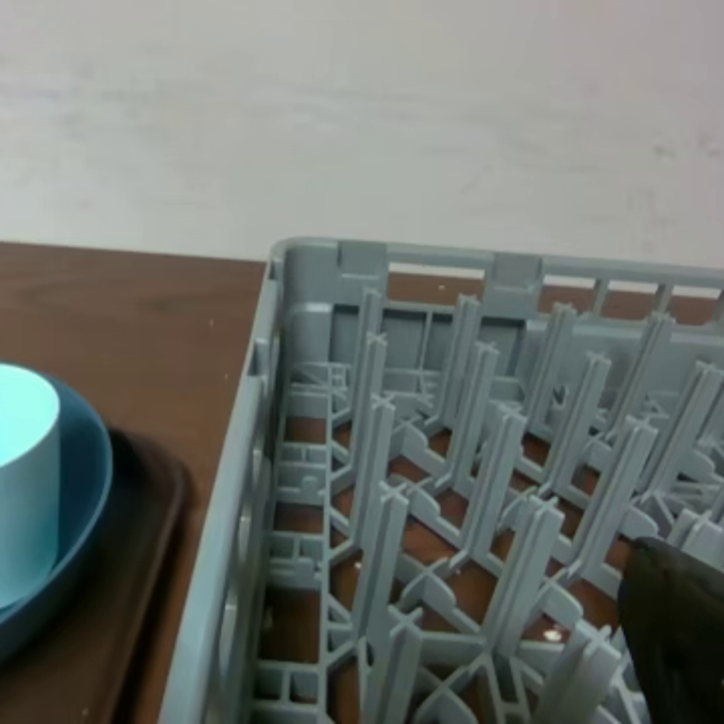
Should the hand be moved left or right to match up with the brown tray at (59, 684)?
left
Estimate how much forward motion is left before the fingertips draw even with the brown tray.
10.0 centimeters
wrist cam: the brown tray above or below the jaws' center line, how far
14.3 centimeters down
